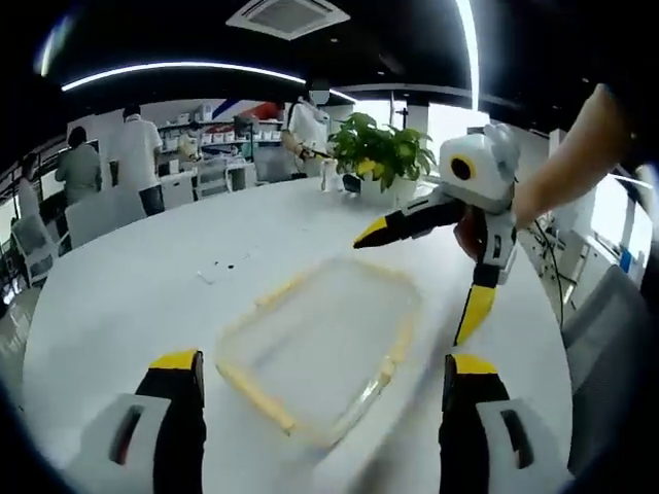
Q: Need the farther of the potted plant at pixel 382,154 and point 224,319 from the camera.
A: The potted plant at pixel 382,154 is farther.
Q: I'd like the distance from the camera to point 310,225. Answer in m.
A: Depth: 0.549m.
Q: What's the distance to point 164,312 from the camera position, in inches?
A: Approximately 9.3in.
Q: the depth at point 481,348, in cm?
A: About 20.5cm from the camera.
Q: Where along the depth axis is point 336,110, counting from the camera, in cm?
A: 534.2cm.
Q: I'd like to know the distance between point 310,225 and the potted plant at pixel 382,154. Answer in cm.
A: Roughly 32.6cm.
